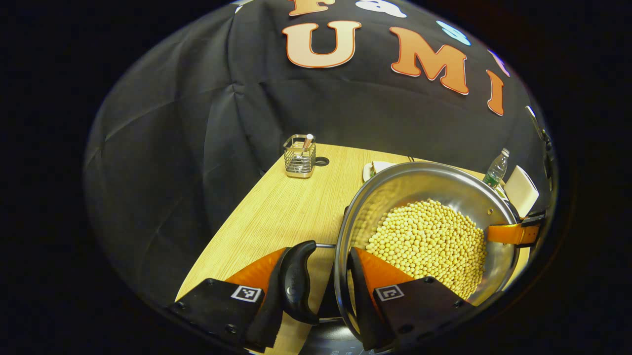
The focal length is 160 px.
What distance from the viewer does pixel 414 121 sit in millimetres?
401

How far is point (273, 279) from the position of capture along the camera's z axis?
7.1cm

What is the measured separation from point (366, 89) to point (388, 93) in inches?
2.71

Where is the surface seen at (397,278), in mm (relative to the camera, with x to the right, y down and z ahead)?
(47, 68, 66)

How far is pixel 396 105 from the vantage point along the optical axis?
391 mm

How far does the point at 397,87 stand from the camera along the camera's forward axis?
13.63 inches

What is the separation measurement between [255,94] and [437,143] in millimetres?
684

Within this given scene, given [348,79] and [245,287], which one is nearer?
[245,287]

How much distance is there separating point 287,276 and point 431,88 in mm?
562

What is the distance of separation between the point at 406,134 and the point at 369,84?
0.710 ft

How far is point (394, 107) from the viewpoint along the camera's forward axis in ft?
1.304

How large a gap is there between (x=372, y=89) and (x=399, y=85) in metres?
0.087

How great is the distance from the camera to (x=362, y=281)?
0.070m

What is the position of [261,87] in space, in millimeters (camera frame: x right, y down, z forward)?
(-208, -391, 476)

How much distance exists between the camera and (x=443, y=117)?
34.0 cm

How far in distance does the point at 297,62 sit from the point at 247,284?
583mm

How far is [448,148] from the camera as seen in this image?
39.1 cm

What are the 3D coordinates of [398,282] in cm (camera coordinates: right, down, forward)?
(4.7, 6.8, 6.2)

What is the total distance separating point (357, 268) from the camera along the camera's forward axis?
84 millimetres
